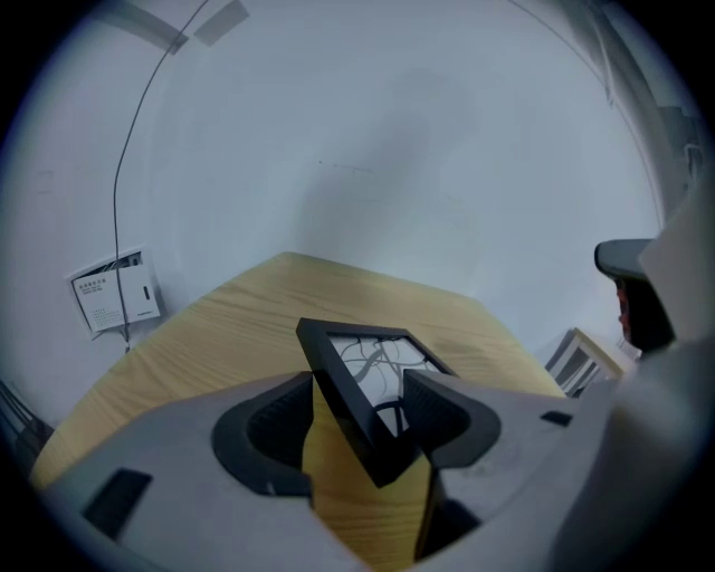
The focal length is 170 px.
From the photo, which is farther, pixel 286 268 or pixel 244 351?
pixel 286 268

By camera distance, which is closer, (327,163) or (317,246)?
(327,163)

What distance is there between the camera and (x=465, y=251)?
0.417 metres

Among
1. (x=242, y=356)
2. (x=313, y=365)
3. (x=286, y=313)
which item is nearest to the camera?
(x=313, y=365)

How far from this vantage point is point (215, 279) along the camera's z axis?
1.622 ft

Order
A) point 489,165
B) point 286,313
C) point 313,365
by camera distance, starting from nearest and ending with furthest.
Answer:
point 313,365 < point 286,313 < point 489,165

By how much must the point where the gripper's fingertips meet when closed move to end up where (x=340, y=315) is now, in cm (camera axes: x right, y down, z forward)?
(-3.6, -1.0, 13.3)

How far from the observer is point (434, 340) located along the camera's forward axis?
239 millimetres

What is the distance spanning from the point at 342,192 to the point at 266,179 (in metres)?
0.208

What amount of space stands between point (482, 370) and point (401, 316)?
0.493 ft

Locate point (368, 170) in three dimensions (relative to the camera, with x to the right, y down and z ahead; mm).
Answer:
(21, -273, 353)

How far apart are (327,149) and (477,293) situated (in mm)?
582

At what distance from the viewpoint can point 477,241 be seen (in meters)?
0.403

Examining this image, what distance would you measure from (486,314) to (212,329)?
1.820ft

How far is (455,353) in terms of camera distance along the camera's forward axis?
0.219 meters

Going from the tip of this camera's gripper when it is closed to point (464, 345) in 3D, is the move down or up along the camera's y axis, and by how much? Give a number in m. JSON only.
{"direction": "down", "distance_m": 0.045}

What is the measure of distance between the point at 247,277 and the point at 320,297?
0.139 m

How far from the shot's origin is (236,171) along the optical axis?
35.2 centimetres

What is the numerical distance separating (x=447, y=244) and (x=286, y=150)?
481 millimetres

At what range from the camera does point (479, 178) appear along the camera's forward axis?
33.4cm

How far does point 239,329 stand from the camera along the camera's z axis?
0.166 metres

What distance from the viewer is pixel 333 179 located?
365 mm

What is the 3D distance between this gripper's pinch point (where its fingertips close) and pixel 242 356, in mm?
124

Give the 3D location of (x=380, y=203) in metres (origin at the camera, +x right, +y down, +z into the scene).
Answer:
(0.052, -0.200, 0.385)

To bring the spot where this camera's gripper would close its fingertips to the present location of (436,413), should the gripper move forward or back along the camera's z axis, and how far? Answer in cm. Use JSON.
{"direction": "back", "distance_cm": 3.8}

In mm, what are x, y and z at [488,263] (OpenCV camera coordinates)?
(381, -67, 423)

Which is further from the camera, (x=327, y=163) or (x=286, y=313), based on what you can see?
(x=327, y=163)
